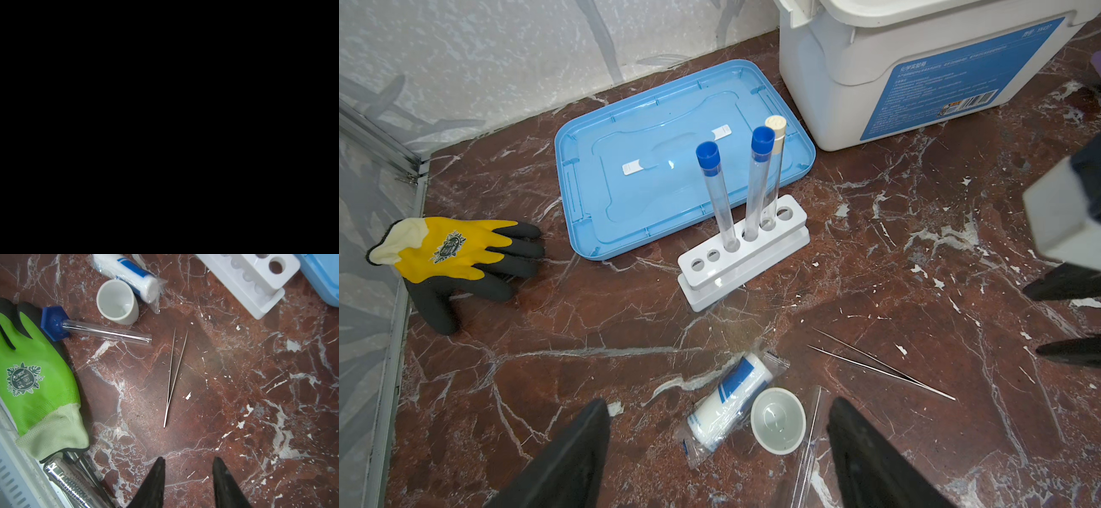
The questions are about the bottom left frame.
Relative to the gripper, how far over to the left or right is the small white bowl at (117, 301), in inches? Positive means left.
3.3
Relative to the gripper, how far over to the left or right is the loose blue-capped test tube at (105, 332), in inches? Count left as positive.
4.4
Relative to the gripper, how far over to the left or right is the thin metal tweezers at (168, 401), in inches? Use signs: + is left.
1.0
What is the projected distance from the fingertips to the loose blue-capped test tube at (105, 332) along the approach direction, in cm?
14.9
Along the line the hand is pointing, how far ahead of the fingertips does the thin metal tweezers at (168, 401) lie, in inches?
4.3
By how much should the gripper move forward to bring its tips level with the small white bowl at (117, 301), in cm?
14.3
